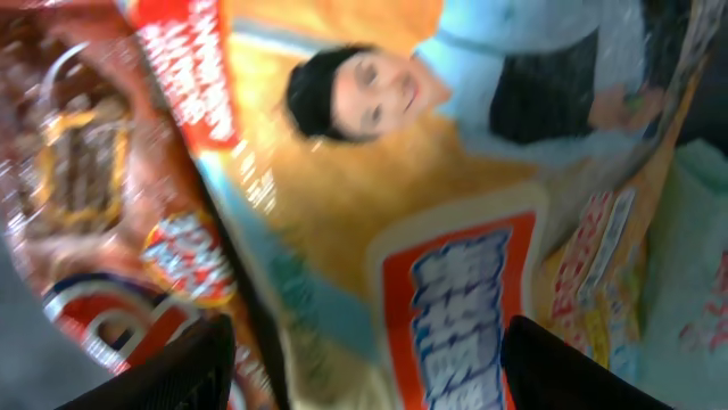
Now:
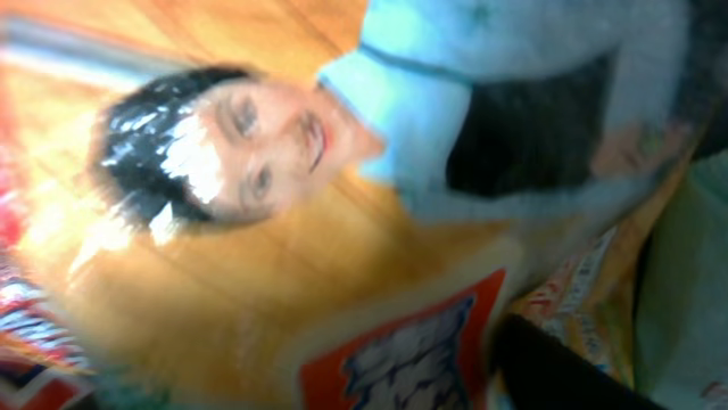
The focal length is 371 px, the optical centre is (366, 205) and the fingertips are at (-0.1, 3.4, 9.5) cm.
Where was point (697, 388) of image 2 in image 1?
[673, 331]
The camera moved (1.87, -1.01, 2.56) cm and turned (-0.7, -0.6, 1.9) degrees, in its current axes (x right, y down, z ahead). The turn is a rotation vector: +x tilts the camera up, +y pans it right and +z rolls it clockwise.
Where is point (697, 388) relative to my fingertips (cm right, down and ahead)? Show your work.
Match in image 1: (673, 331)
Lens distortion: small
Corrected for the turn = (673, 331) rotated by (0.7, 0.6, -1.9) degrees = (682, 317)
Shift in y = 317 − 388 = -71 px
Pixels from centre = 317 − 205 = 112 px
Depth = (focal length × move down − pixels from centre × move ahead) ÷ shift = (371 × (-1.01) − 112 × 2.56) ÷ (-71) = (-374.71 − 286.72) ÷ (-71) = -661.43 ÷ (-71) = 9.3 cm
Right of the camera = (x − centre x) × depth ÷ focal length = (697 − 366) × 9.3 ÷ 371 = 8.3 cm
Down from the camera = (y − centre y) × depth ÷ focal length = (388 − 205) × 9.3 ÷ 371 = 4.6 cm
Offset = (right, down, depth) − fingertips = (8.3, 4.6, 9.3) − (-0.1, 3.4, 9.5) = (8.4, 1.2, -0.2) cm
Would closing now pinch that exact spot? no
